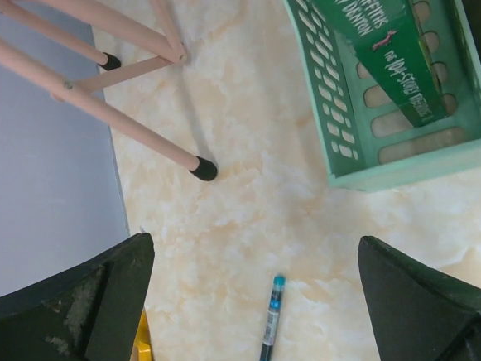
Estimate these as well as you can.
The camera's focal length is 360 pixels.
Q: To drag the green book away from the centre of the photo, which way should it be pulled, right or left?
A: right
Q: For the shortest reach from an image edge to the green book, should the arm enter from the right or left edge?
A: right
